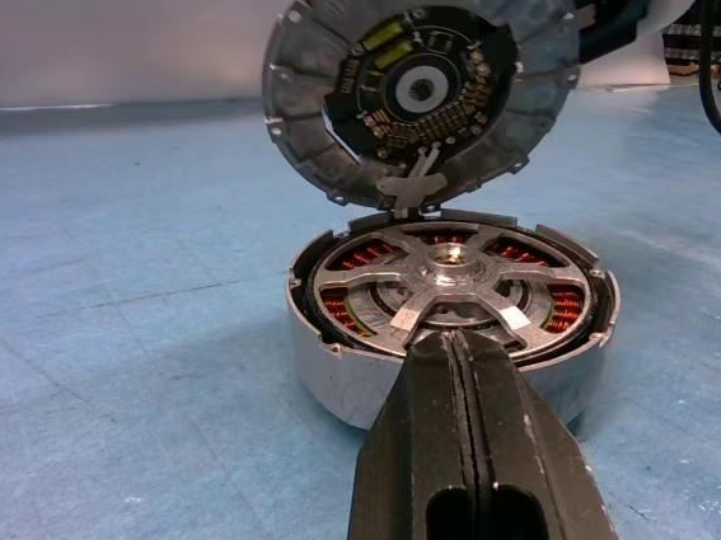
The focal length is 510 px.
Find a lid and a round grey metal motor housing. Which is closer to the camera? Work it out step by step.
Lid: at (413, 87), depth ≈ 13.0 cm
Round grey metal motor housing: at (346, 372), depth ≈ 11.0 cm
Comparison: 11.0 < 13.0
Closer to the camera: round grey metal motor housing
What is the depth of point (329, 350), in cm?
11.1
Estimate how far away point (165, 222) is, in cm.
24.7
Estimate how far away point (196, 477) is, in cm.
11.5
